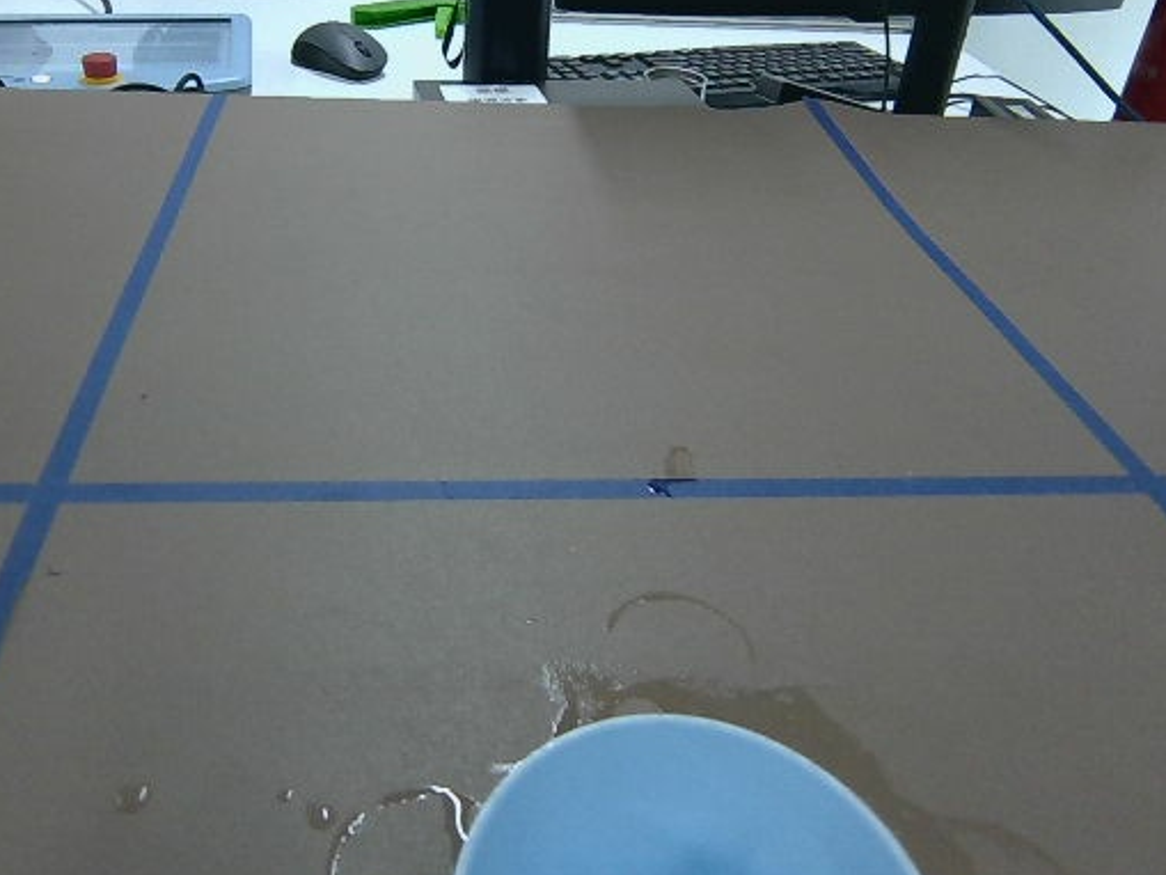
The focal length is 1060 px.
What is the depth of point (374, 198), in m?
0.57
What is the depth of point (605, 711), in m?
0.29
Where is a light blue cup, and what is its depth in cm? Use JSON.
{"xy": [640, 809], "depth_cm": 19.6}
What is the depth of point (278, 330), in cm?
45.1
